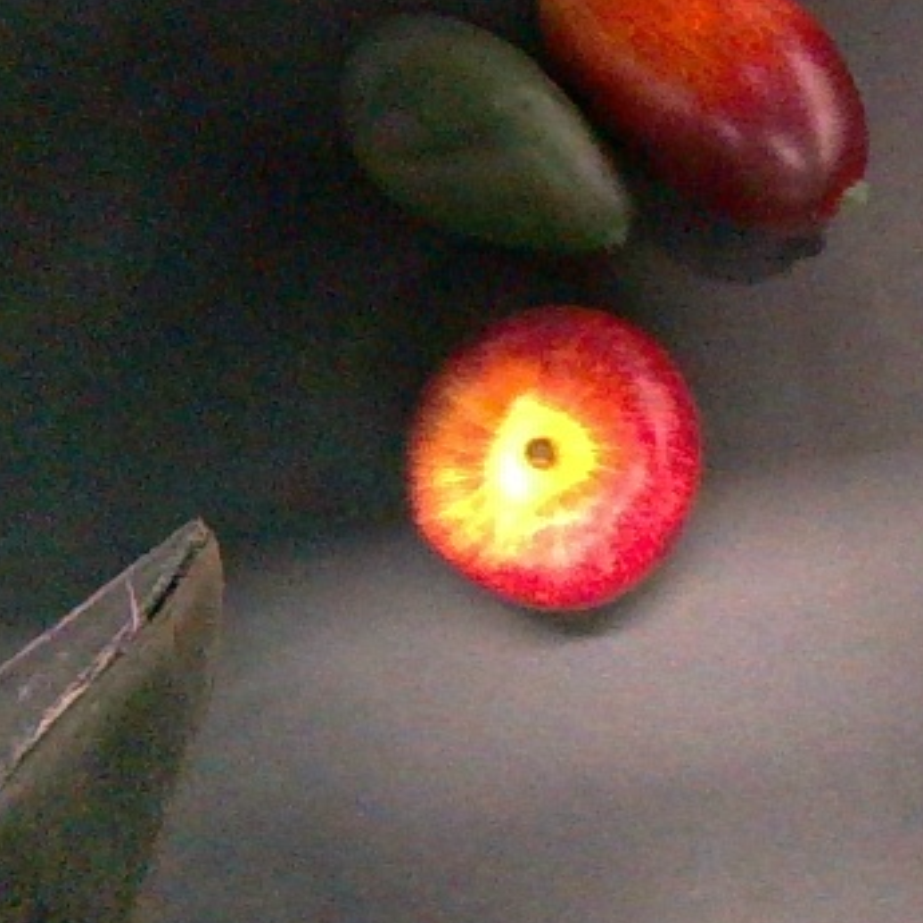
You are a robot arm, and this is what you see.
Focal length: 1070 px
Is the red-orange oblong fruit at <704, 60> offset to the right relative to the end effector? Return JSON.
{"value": true}
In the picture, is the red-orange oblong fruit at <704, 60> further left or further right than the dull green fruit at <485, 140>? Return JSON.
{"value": "right"}
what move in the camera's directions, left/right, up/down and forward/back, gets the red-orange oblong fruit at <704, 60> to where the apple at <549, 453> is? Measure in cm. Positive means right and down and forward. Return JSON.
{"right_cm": -4.3, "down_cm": 10.5, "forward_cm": -4.4}
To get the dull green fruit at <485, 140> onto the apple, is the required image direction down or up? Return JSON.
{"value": "down"}
